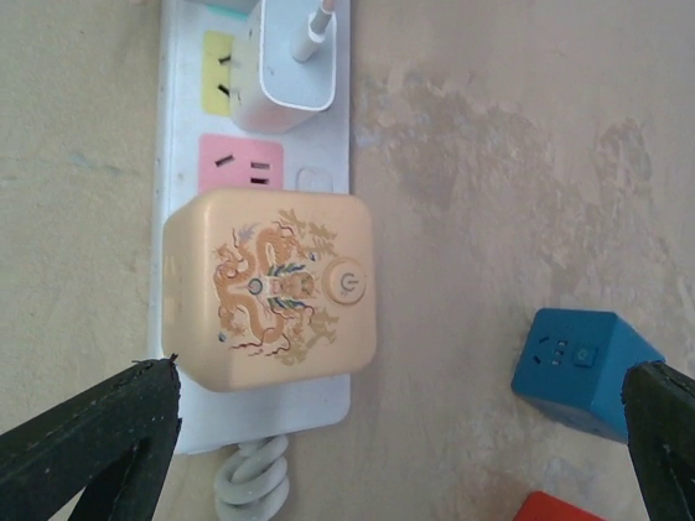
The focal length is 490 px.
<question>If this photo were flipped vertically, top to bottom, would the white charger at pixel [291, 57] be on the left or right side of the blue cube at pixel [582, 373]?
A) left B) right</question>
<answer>A) left</answer>
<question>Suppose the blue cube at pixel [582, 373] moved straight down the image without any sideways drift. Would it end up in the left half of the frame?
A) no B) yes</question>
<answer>A) no</answer>
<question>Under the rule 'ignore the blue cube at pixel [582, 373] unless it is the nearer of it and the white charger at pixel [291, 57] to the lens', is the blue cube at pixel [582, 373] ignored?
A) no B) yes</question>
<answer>B) yes</answer>
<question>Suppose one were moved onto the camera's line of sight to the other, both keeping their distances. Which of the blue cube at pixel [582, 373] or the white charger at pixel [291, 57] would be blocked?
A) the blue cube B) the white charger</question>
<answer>A) the blue cube</answer>
